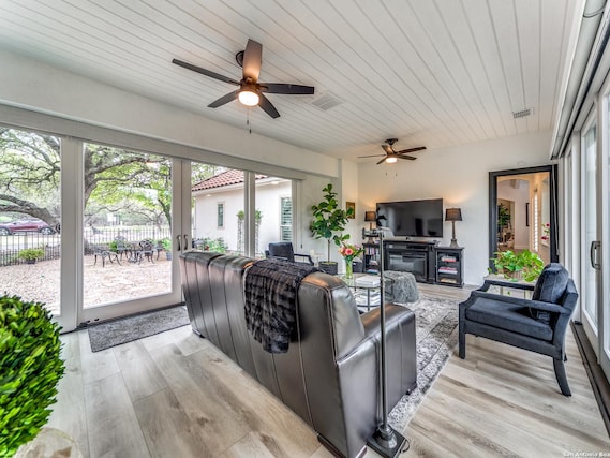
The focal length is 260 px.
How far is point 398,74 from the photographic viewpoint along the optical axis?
2726 mm

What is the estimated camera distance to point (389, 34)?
7.09ft

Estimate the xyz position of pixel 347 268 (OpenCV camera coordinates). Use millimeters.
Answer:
(552, 505, 3271)

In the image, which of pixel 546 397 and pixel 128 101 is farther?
pixel 128 101

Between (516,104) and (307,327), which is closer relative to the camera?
(307,327)

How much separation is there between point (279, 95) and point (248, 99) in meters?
0.99

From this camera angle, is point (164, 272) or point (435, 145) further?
point (435, 145)

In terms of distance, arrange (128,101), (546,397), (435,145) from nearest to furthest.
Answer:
(546,397) → (128,101) → (435,145)

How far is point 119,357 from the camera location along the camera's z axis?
2423mm

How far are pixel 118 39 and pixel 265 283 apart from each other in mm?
2504

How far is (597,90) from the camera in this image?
2030mm

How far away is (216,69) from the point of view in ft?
8.78

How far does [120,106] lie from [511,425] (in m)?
4.55

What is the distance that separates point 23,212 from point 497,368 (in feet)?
15.7

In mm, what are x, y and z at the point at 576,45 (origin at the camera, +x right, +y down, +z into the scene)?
(1719, -1160, 1586)

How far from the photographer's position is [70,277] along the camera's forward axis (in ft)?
9.81

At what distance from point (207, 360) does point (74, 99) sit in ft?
9.88

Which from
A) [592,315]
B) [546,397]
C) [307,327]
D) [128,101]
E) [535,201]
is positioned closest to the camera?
[307,327]

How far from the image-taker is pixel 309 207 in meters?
5.75

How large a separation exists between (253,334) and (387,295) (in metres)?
2.66

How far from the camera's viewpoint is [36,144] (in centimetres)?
283

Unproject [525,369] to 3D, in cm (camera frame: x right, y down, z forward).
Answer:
(182, 115, 207)

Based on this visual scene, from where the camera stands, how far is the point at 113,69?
270 centimetres
